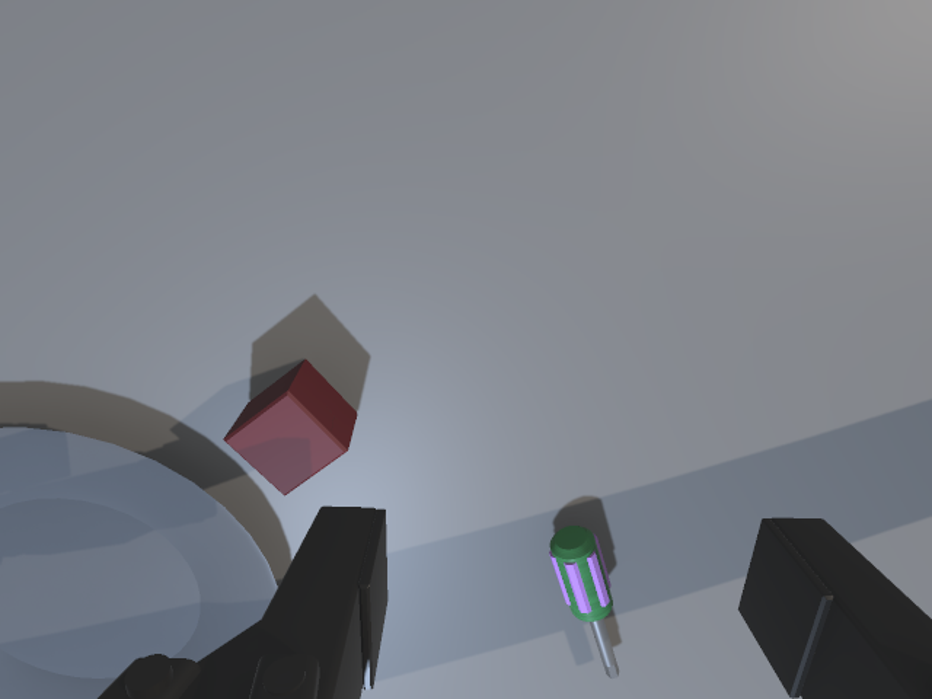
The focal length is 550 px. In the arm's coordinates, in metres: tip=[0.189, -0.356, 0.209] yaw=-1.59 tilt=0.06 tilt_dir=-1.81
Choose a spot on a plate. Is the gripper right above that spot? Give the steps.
Plate: at (111, 565)
Going straight down, the gripper lands at: (491, 323)
Gap right in the image ~ -0.169 m
Gap up in the image ~ -0.116 m
Image right, in the arm's axes = (cos(yaw), sin(yaw)) = (cos(-1.59), sin(-1.59)) = (-0.019, -1.000)
Image up, in the arm's axes = (-sin(yaw), cos(yaw)) = (1.000, -0.019)
Move = gap right * image right + gap up * image up = -0.169 * (-0.019, -1.000) + (-0.116) * (1.000, -0.019) = (-0.113, 0.171) m
Goal = tip + move = (0.189, -0.356) + (-0.113, 0.171) = (0.076, -0.185) m
Distance to move = sqrt((-0.113)**2 + 0.171**2) = 0.205 m
Lined up (within 0.02 m)? 0.205 >= 0.02, so no
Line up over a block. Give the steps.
Block: at (293, 428)
Going straight down, the gripper lands at: (491, 323)
Gap right in the image ~ -0.074 m
Gap up in the image ~ -0.030 m
Image right, in the arm's axes = (cos(yaw), sin(yaw)) = (cos(-1.59), sin(-1.59)) = (-0.019, -1.000)
Image up, in the arm's axes = (-sin(yaw), cos(yaw)) = (1.000, -0.019)
Move = gap right * image right + gap up * image up = -0.074 * (-0.019, -1.000) + (-0.030) * (1.000, -0.019) = (-0.029, 0.075) m
Goal = tip + move = (0.189, -0.356) + (-0.029, 0.075) = (0.160, -0.281) m
Distance to move = sqrt((-0.029)**2 + 0.075**2) = 0.080 m
Lined up before moving (within 0.02 m)? 0.080 >= 0.02, so no
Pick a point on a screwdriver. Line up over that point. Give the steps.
Screwdriver: at (586, 584)
Going straight down, the gripper lands at: (491, 323)
Gap right in the image ~ 0.046 m
Gap up in the image ~ -0.117 m
Image right, in the arm's axes = (cos(yaw), sin(yaw)) = (cos(-1.59), sin(-1.59)) = (-0.019, -1.000)
Image up, in the arm's axes = (-sin(yaw), cos(yaw)) = (1.000, -0.019)
Move = gap right * image right + gap up * image up = 0.046 * (-0.019, -1.000) + (-0.117) * (1.000, -0.019) = (-0.118, -0.044) m
Goal = tip + move = (0.189, -0.356) + (-0.118, -0.044) = (0.071, -0.400) m
Distance to move = sqrt((-0.118)**2 + (-0.044)**2) = 0.126 m
Lined up before moving (within 0.02 m)? 0.126 >= 0.02, so no
